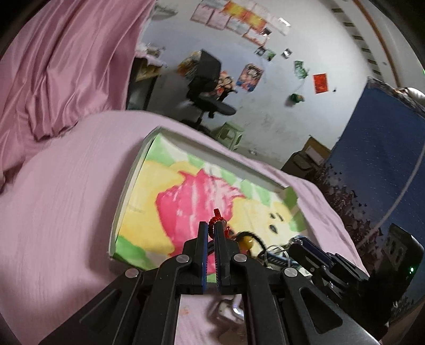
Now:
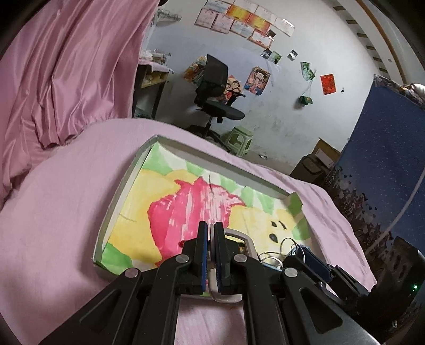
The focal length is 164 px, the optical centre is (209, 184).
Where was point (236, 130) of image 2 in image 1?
[226, 126]
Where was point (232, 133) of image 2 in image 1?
[223, 129]
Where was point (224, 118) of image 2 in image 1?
[215, 113]
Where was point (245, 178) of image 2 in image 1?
[243, 171]
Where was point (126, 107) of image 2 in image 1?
[120, 100]
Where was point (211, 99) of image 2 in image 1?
[203, 94]
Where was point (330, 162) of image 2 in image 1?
[320, 159]
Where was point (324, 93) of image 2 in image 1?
[316, 92]
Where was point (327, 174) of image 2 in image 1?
[317, 171]
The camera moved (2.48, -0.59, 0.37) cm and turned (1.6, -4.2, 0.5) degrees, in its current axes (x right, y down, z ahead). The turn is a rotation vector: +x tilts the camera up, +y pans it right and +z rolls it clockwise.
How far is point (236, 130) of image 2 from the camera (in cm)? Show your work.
Match in image 1: (226, 126)
Lens distortion: small
Corrected for the turn = (226, 126) rotated by (-1.6, 4.2, -0.5) degrees = (238, 130)
Parallax in x = 238 − 236 = 2 px, too small to triangulate
Depth ≈ 192.0 cm
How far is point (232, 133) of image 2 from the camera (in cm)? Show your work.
Match in image 1: (223, 129)
Lens distortion: small
Corrected for the turn = (223, 129) rotated by (-1.6, 4.2, -0.5) degrees = (235, 133)
Parallax in x = 235 − 232 = 3 px, too small to triangulate
Depth ≈ 195.5 cm
